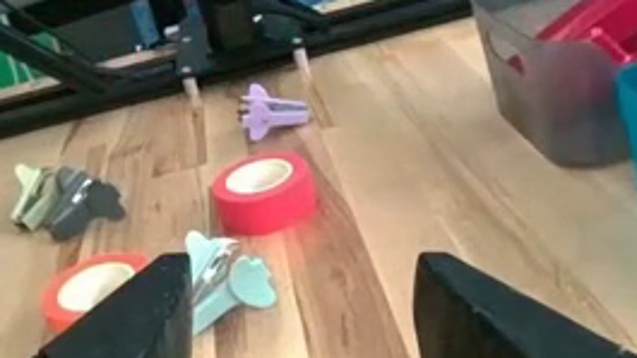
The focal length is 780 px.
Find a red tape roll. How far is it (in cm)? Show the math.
Location: (265, 186)
Endpoints: (214, 207), (312, 182)
Span in pixels = sqrt((312 - 214)**2 + (207 - 182)**2) = 101 px
Real span ~ 6.3 cm
Depth = focal length * real span / span in pixels = 780 * 6.3 / 101 = 48.7 cm
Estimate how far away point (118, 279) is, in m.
0.431
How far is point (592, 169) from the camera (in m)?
0.446
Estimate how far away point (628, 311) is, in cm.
33.8
